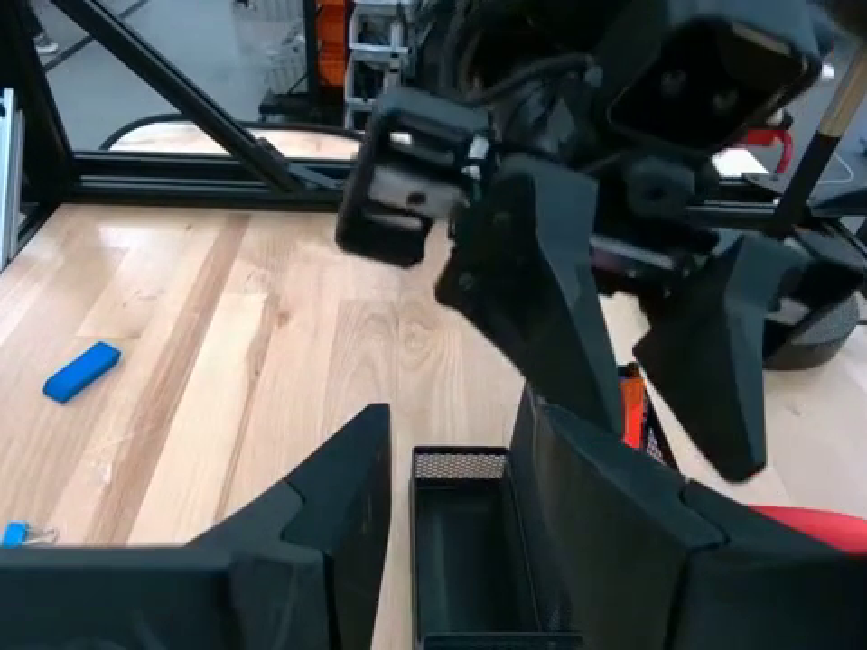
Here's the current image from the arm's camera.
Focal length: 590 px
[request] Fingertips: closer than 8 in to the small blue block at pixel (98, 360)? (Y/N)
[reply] N
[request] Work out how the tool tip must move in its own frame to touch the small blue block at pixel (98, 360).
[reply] left: 8.5 in, down: 4.0 in, forward: 10.3 in
